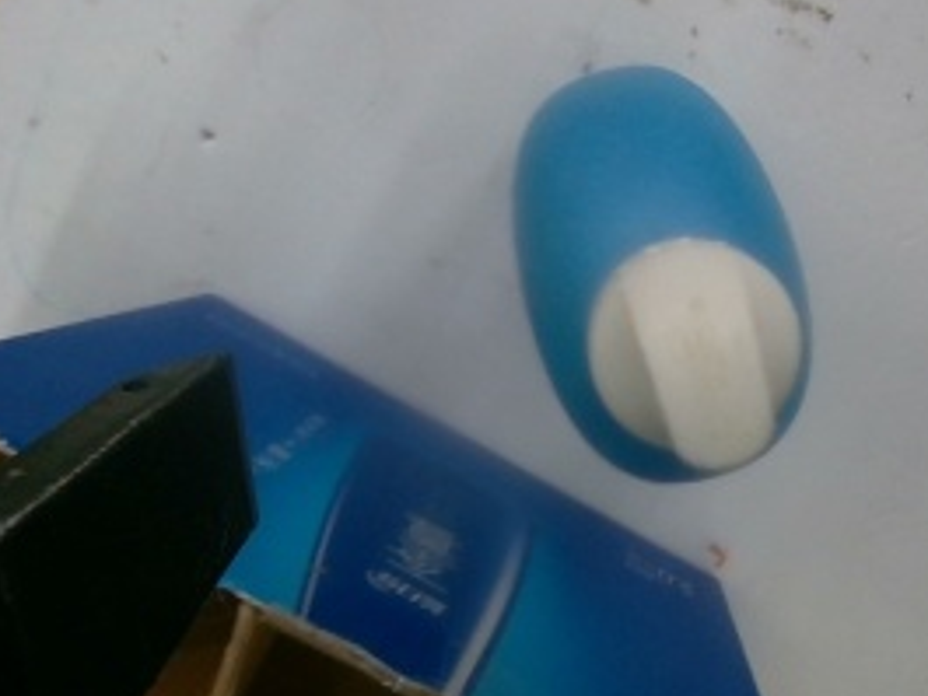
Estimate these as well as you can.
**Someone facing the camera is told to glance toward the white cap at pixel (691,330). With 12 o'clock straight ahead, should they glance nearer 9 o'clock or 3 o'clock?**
9 o'clock

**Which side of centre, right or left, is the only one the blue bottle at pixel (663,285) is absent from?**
left

